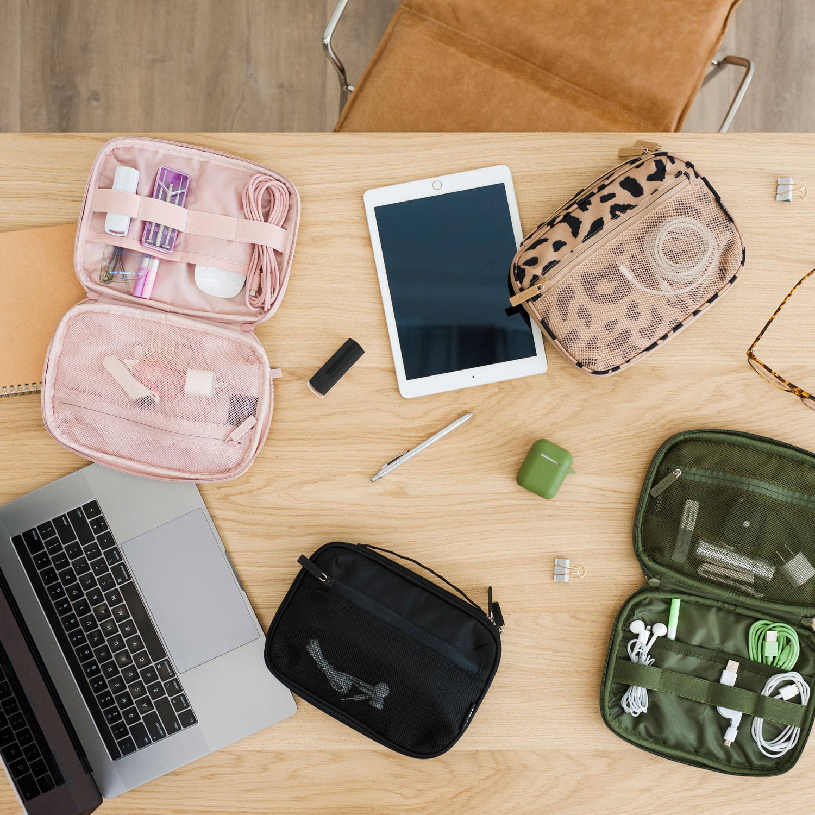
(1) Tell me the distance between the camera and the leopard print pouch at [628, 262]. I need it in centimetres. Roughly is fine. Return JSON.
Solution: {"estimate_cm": 91}
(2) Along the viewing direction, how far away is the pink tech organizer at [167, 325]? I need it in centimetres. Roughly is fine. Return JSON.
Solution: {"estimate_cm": 93}
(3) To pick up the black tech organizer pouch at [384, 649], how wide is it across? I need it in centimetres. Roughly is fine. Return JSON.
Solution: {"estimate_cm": 24}
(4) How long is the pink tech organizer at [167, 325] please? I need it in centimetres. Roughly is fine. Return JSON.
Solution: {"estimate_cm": 36}
